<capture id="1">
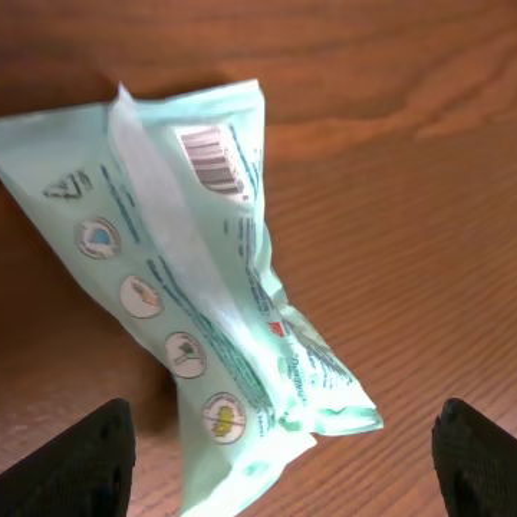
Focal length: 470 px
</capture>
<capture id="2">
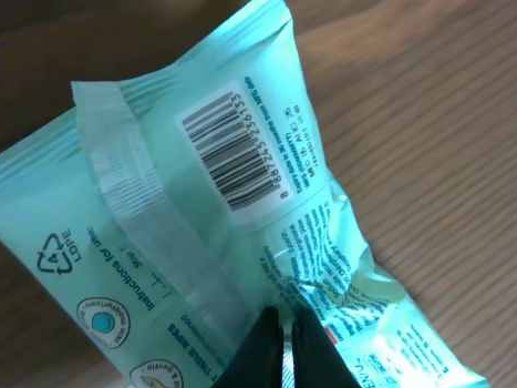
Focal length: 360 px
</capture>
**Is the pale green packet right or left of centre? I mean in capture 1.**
Left.

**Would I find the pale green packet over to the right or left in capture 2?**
Left.

